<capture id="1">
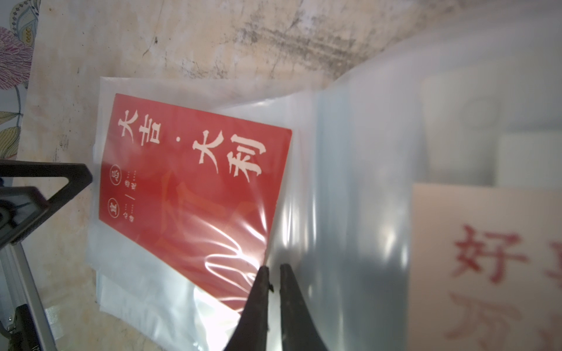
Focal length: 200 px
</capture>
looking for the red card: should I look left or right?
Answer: left
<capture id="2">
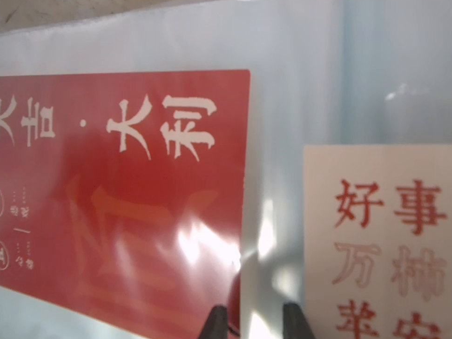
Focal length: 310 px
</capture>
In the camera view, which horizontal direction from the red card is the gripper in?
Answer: right
